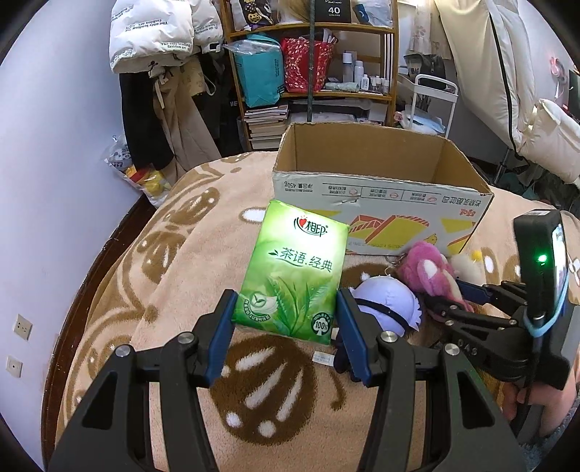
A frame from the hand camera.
**Question:** Using the cardboard box at pixel 401,187 as the anchor, say whether the green tissue pack is right or left of it in the image.
**Answer:** left

**Question:** Based on the image, is the green tissue pack more than 6.2 cm across?
**Answer:** No.

**Question:** To bring the green tissue pack over to the cardboard box at pixel 401,187, does the robot need to move it down or up in the image?
**Answer:** up

**Question:** To get to the green tissue pack, which way along the depth axis does the cardboard box at pixel 401,187 move, closer to the camera or farther from it?
**Answer:** closer

